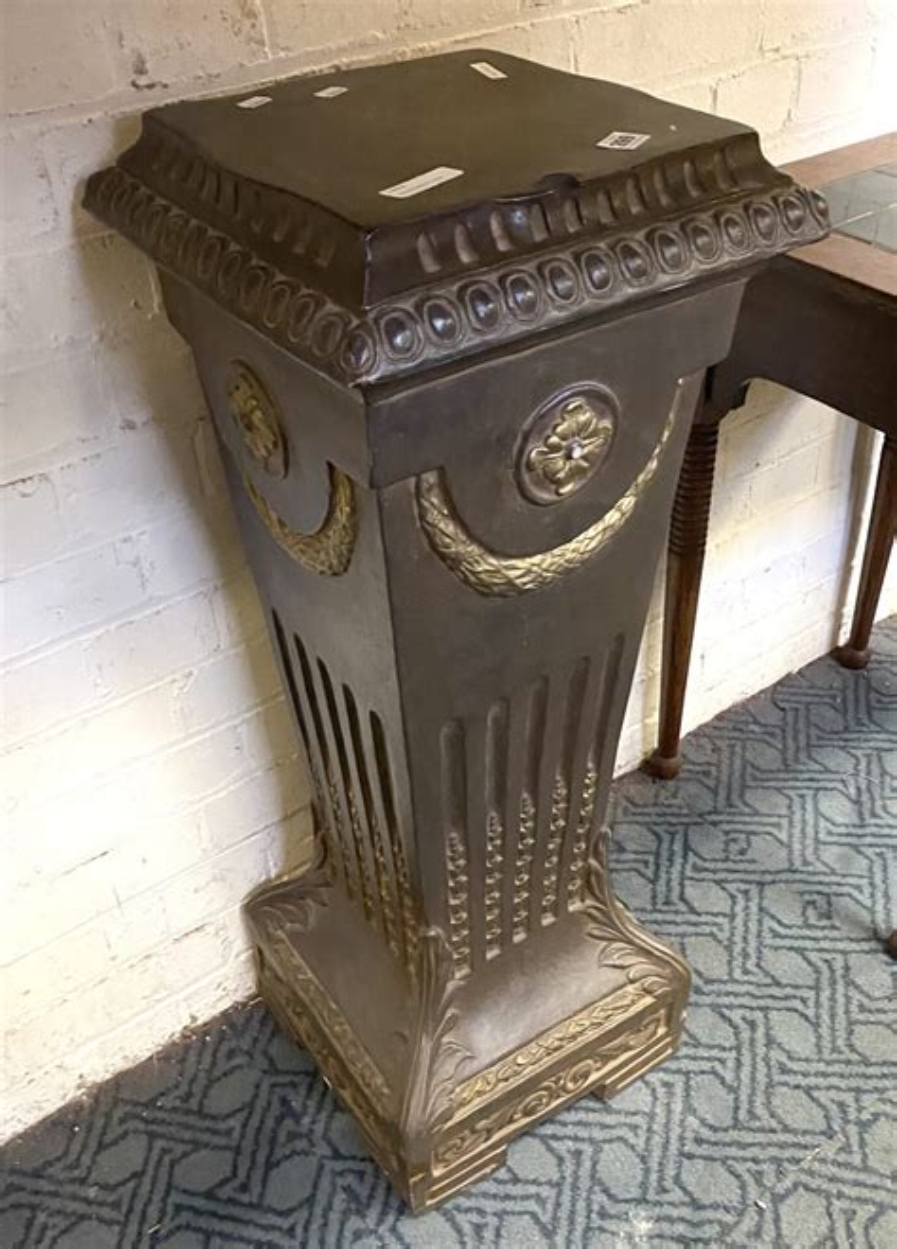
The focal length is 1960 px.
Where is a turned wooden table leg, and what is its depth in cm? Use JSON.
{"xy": [682, 589], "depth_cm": 228.5}
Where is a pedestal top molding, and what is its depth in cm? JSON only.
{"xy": [443, 205], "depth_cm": 142.9}
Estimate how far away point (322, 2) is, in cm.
169.3
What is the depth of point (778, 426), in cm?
236.8
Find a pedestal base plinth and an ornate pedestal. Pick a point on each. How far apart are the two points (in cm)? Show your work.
Pedestal base plinth: pixel (464, 1028), depth: about 193.0 cm
Ornate pedestal: pixel (457, 536), depth: about 154.3 cm
Difference across the image: about 46.7 cm
Depth difference = 193.0 - 154.3 = 38.7 cm
Total distance = sqrt(difference across the image^2 + depth difference^2) = sqrt(46.7^2 + 38.7^2) = 60.7 cm
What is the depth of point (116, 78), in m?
1.620
